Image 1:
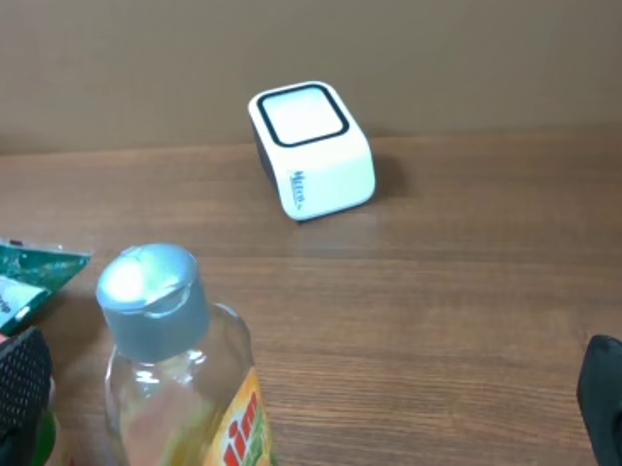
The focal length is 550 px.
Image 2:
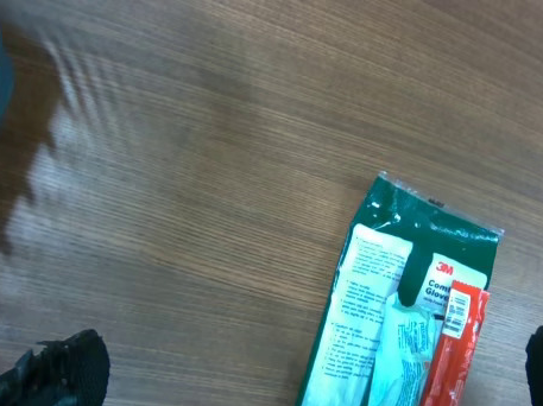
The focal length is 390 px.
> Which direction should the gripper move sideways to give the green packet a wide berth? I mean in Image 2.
Left
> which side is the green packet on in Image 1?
Left
